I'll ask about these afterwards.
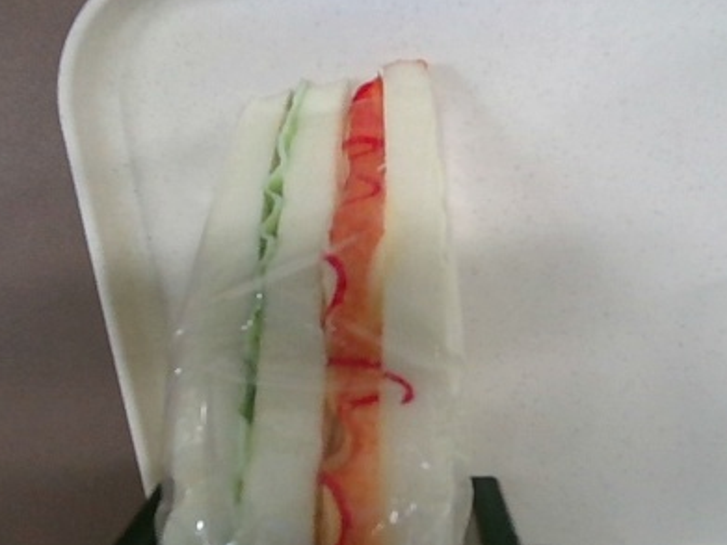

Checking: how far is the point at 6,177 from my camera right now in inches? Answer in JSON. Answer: {"value_in": 8.1}
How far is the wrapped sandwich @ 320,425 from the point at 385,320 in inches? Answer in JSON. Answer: {"value_in": 1.0}
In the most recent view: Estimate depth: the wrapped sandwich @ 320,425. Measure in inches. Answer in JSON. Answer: {"value_in": 4.9}
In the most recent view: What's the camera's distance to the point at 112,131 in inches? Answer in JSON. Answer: {"value_in": 7.6}
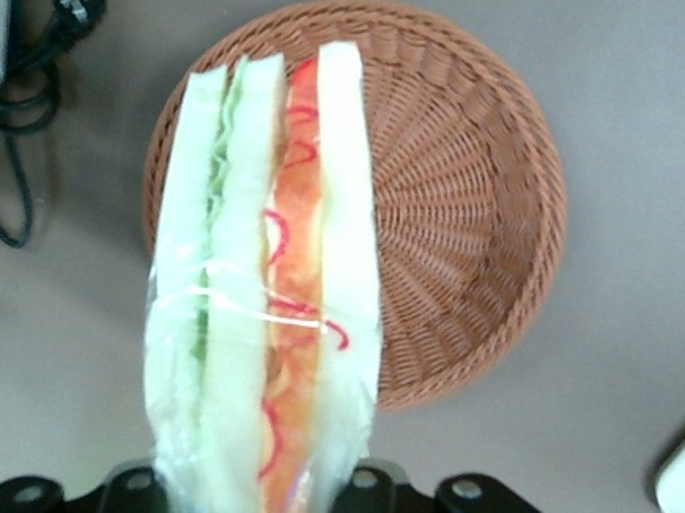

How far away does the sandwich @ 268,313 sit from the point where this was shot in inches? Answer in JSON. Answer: {"value_in": 5.4}
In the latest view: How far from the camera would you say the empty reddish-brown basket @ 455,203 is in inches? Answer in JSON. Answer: {"value_in": 17.5}
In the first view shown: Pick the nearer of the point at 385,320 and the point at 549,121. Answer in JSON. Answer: {"value": "point at 385,320"}
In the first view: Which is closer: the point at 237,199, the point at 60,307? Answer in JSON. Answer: {"value": "point at 237,199"}
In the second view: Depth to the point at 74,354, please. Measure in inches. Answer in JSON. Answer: {"value_in": 21.5}
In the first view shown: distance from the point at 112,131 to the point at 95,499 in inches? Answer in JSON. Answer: {"value_in": 4.2}
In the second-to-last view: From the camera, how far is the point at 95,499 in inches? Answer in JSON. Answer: {"value_in": 8.6}
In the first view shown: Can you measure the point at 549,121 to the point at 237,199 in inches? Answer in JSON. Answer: {"value_in": 3.1}
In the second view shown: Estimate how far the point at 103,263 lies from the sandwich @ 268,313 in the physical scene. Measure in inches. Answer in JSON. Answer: {"value_in": 16.7}
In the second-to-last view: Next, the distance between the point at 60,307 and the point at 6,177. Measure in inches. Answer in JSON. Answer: {"value_in": 1.5}
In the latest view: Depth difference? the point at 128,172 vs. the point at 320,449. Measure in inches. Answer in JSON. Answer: {"value_in": 14.3}
